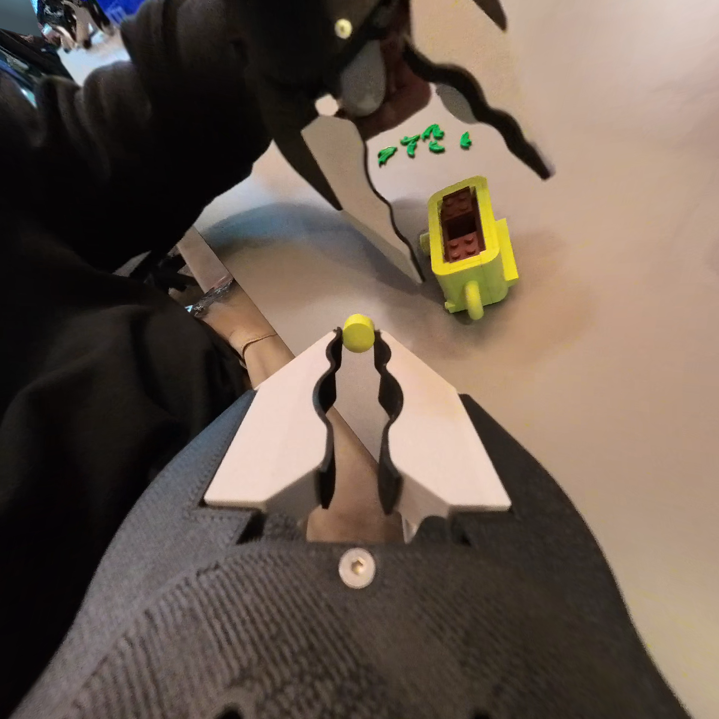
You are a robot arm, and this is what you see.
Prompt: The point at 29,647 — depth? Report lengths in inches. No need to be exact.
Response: 5 inches.

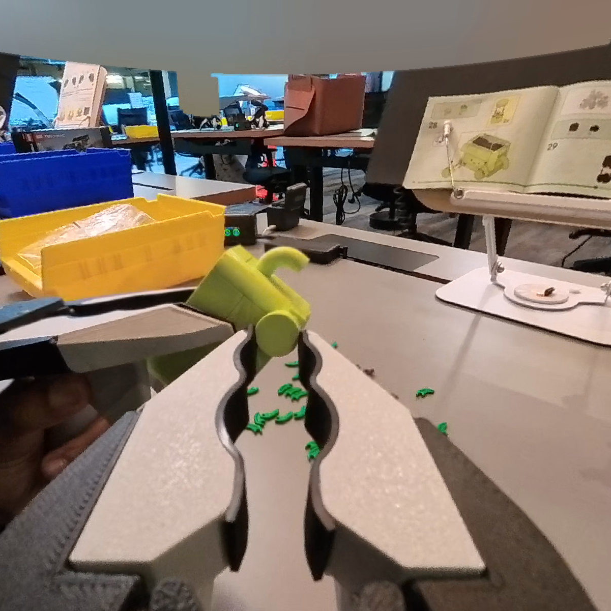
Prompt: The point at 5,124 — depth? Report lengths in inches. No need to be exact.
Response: 83 inches.

